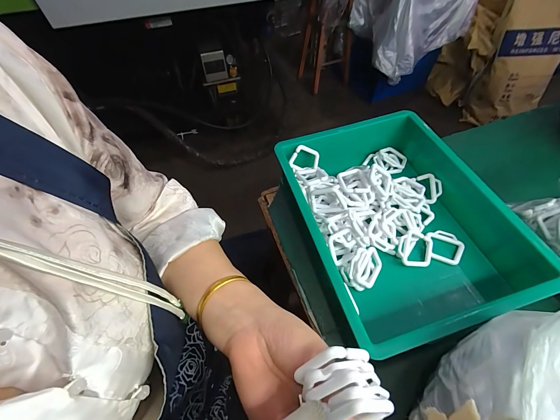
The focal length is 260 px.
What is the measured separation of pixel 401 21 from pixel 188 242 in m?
1.855

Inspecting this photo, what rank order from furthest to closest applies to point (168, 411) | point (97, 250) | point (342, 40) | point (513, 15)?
point (342, 40), point (513, 15), point (168, 411), point (97, 250)

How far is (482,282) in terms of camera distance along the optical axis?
1.233 ft

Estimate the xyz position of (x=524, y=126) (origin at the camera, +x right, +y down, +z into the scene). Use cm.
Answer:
(53.4, -18.4, 57.7)

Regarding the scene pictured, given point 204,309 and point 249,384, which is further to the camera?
point 204,309

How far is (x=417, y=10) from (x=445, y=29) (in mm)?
225

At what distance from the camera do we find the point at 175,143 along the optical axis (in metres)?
1.527

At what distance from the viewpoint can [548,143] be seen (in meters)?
0.531

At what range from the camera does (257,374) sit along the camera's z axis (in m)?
0.209

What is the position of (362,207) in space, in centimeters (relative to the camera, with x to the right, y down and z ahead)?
(13.0, -0.4, 41.4)

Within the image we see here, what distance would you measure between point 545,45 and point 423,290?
204.8cm

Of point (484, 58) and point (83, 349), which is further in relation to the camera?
point (484, 58)

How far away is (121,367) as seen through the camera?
176 millimetres

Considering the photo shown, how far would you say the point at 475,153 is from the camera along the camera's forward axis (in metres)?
0.553

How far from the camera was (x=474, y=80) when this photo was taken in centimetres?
174.2

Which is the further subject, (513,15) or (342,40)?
(342,40)

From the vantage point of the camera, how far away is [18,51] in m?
0.157

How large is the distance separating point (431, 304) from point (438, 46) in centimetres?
198.9

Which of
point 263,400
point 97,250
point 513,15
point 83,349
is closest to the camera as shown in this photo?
point 83,349

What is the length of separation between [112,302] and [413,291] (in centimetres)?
36.6

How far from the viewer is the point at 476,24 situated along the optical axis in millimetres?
1661

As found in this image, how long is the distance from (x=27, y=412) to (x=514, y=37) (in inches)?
89.60

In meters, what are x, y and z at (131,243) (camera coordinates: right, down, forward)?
(-0.122, 0.027, 0.217)
